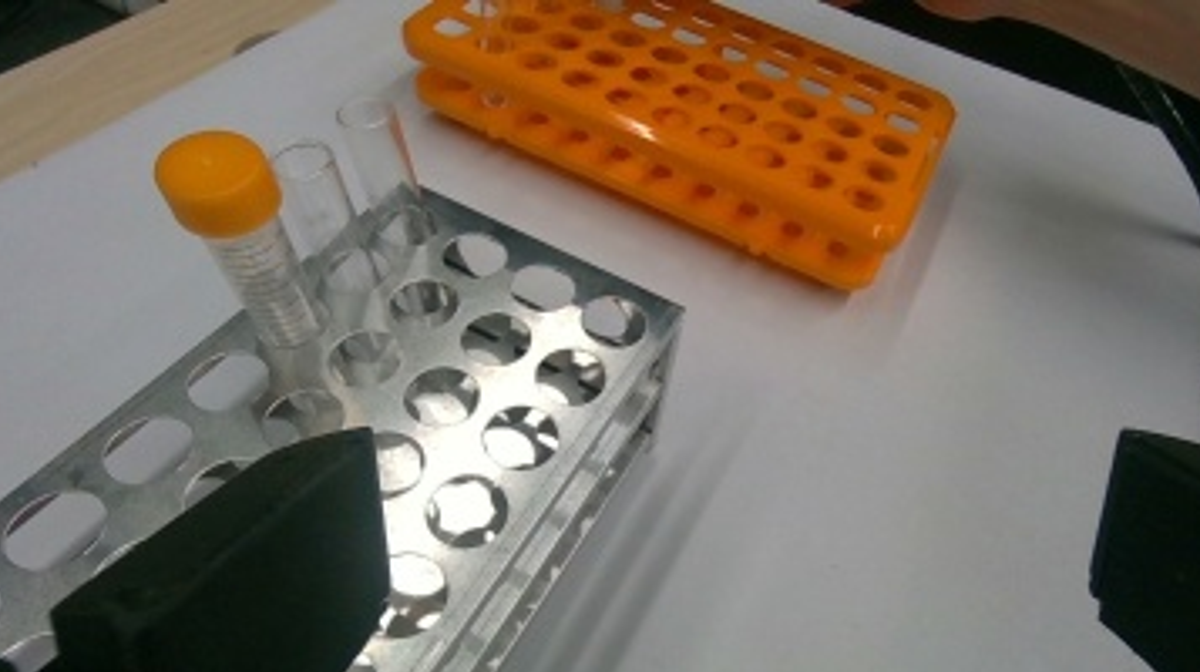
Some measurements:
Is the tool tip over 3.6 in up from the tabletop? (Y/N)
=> Y.
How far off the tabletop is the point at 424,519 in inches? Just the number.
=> 3.0
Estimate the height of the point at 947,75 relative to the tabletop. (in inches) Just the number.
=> 0.0
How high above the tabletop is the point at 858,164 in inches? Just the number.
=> 1.8
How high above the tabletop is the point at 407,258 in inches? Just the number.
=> 2.9
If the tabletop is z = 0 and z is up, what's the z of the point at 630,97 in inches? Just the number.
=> 1.7
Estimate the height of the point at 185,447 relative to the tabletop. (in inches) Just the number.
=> 2.9
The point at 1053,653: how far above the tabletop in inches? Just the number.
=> 0.0
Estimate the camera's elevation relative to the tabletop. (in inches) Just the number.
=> 9.2
